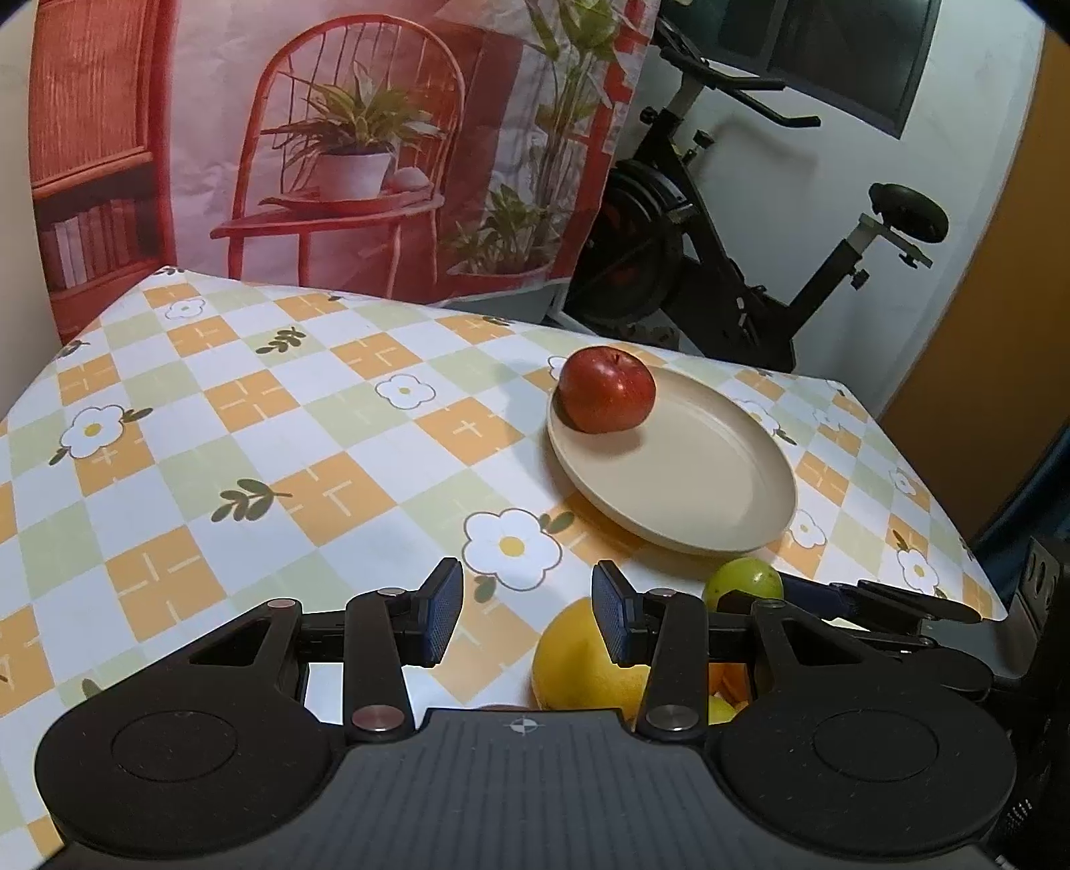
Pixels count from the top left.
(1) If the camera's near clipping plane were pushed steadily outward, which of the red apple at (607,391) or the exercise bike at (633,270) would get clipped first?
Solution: the red apple
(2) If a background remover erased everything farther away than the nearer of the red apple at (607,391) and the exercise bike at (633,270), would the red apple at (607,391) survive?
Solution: yes
